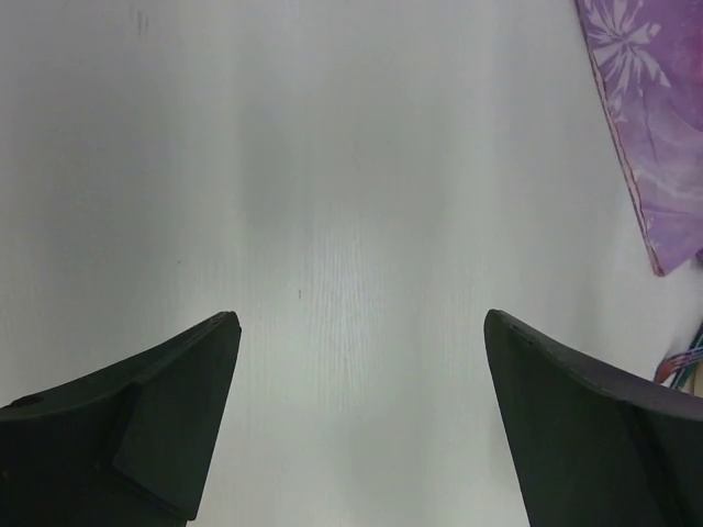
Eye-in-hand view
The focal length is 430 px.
Tell me if the spot at pixel (170, 142) is beyond 60 cm from the camera.
=> No.
Tell me if the spot at pixel (622, 238) is beyond 76 cm from the camera.
=> No.
Tell me if the spot at pixel (430, 488) is beyond 80 cm from the camera.
=> No.
Tell me if the spot at pixel (670, 214) is beyond 40 cm from the camera.
=> Yes.
Tell me if the spot at pixel (546, 384) is beyond 21 cm from the camera.
=> No.
